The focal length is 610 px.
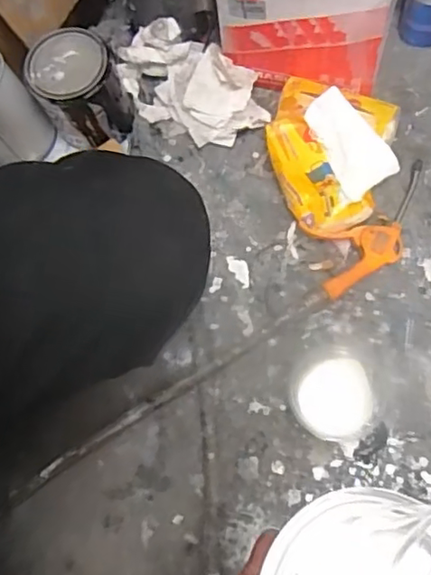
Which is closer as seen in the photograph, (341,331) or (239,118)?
(341,331)

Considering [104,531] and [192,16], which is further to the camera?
[192,16]

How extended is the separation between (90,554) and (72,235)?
41.6 cm

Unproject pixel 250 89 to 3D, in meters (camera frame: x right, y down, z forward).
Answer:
(0.052, -0.291, 0.871)

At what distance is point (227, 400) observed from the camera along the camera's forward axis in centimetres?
70.7

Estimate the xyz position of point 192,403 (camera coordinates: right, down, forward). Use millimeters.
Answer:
(-26, 129, 710)

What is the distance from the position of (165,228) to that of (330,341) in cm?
39.4

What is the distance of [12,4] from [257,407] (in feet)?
1.832

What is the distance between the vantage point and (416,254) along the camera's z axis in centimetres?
76.8

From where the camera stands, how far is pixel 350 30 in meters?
0.733

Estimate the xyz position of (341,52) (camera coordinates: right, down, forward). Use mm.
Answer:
(166, -310, 772)

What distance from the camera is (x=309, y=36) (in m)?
0.762

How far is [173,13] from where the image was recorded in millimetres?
837

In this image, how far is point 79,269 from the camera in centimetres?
39.2

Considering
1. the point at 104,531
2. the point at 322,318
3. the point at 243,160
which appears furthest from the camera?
the point at 243,160

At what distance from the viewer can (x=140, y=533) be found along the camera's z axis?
2.219 feet

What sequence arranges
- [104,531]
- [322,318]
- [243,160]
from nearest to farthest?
[104,531] → [322,318] → [243,160]

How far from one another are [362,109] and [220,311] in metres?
0.332

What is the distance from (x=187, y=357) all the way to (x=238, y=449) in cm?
12.2

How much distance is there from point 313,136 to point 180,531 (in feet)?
1.585

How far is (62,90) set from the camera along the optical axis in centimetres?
73.8

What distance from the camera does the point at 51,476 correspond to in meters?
0.687
